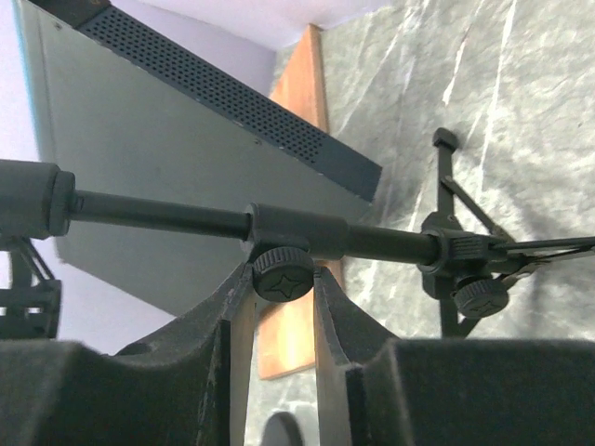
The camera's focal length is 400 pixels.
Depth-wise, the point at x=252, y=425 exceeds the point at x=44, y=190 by 0.45m.
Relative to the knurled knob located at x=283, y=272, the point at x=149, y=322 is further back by 0.70m.
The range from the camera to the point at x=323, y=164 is 0.30m.
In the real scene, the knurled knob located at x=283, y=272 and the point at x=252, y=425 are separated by 0.52m, point to point.
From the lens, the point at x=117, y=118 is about 0.32m away.
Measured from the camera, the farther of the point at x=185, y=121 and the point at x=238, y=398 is the point at x=185, y=121.
